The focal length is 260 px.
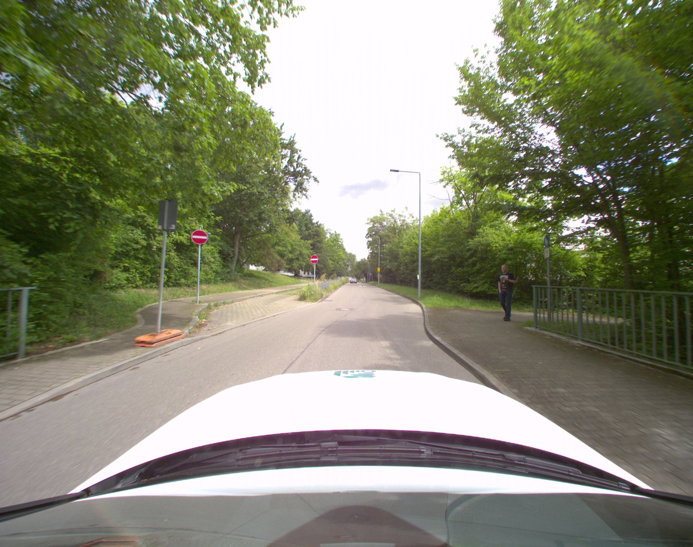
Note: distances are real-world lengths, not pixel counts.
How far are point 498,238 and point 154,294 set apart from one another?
16666mm

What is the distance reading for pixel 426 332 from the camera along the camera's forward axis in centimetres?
673

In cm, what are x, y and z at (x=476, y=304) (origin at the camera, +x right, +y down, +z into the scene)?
(588, 151, 1215)

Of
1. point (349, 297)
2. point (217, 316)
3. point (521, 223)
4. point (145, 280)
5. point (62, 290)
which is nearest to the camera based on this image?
point (62, 290)

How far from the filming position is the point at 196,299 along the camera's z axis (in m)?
12.2

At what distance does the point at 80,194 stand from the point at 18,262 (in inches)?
118

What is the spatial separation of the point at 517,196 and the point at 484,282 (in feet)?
24.9

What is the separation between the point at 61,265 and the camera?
4781 mm

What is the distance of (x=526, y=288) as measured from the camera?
13.3 metres

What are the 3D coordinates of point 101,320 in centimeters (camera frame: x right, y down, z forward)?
(-626, 120, 651)

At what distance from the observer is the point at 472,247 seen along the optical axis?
14.0m

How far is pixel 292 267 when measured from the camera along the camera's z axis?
2110 inches

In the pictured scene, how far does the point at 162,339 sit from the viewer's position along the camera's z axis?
532 cm

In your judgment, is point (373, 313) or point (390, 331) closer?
point (390, 331)

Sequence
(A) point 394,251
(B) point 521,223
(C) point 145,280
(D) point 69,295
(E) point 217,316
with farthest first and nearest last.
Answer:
(A) point 394,251 > (C) point 145,280 > (B) point 521,223 > (E) point 217,316 > (D) point 69,295

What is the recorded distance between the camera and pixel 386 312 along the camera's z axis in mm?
10982

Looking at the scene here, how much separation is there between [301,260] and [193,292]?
40.0 m

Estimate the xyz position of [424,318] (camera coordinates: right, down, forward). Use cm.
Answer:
(253, 158, 897)

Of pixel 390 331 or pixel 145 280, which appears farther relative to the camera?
pixel 145 280

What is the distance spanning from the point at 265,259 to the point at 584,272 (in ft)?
85.6

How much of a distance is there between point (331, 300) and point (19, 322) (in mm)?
12967

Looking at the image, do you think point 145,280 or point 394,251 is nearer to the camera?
point 145,280

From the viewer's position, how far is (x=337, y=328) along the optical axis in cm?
749
